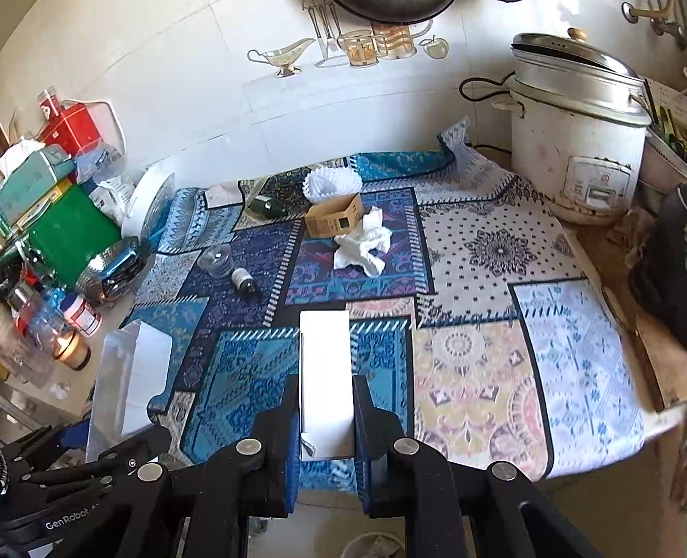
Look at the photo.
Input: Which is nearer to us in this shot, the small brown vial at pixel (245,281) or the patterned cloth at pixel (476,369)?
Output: patterned cloth
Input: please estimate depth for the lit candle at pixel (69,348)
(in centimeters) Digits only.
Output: 39.5
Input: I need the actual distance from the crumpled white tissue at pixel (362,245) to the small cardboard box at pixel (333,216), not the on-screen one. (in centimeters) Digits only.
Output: 9.2
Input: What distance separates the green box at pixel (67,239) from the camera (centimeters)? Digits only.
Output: 47.7
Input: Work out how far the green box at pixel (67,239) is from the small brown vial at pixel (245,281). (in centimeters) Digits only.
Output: 45.0
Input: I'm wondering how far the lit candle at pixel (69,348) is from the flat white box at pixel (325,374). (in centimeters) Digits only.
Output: 55.8
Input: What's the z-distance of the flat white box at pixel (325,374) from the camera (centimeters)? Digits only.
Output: 10.8
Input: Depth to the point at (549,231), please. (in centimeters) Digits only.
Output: 40.5
